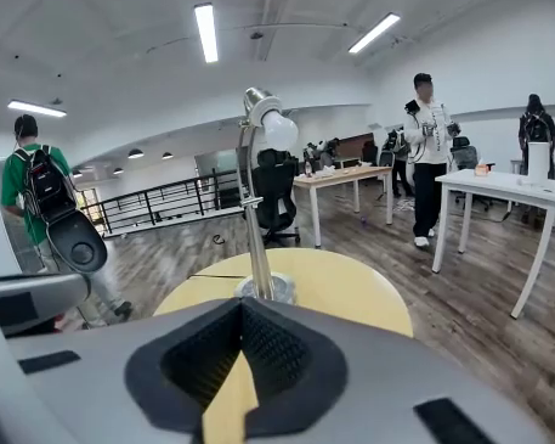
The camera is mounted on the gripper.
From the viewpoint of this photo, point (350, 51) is 2.48 m away.
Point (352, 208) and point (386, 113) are 2.70 m apart.
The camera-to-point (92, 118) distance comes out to 2.52 m.
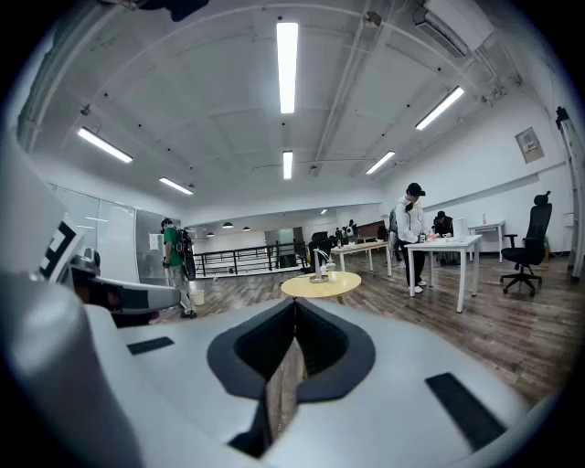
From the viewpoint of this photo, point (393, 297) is 1.66 m away.
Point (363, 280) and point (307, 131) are 3.65 m apart.
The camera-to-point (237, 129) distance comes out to 2.63 m.
